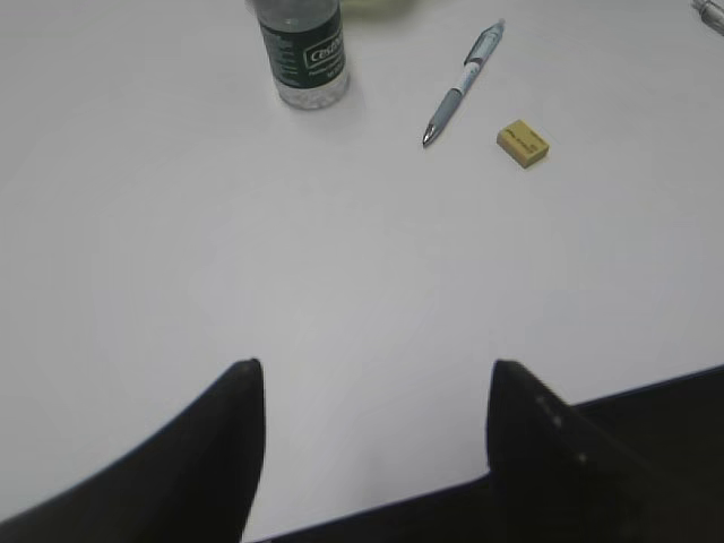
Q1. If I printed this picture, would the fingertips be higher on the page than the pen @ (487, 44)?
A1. No.

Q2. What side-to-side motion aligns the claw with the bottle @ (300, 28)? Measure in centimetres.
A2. 4.6 centimetres left.

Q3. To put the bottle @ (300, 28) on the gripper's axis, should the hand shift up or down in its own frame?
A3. Up.

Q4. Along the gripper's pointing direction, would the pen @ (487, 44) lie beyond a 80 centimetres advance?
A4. No.

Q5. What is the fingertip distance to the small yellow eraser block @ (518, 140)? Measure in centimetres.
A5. 32.5 centimetres.

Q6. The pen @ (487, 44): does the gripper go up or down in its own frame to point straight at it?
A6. Up.

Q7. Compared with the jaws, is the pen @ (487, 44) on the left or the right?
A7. Right.

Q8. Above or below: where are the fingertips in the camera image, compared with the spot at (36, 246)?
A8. Below.

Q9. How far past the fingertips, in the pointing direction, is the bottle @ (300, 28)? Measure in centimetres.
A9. 30.0 centimetres.

